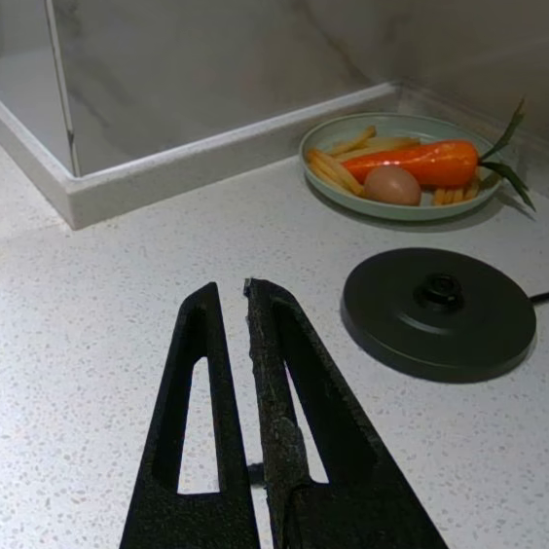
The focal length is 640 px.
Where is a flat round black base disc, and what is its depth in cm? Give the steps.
Pixel: (437, 313)
Endpoints: (340, 299), (536, 332)
Span in the image = sqrt((536 - 340)**2 + (332 - 299)**2) = 199 px
Physical span ~ 13.6 cm
Distance = focal length * physical span / span in the image = 640 * 13.6 / 199 = 43.7 cm
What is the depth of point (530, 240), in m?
0.538
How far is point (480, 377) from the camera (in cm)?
42.3
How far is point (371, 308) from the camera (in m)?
0.465
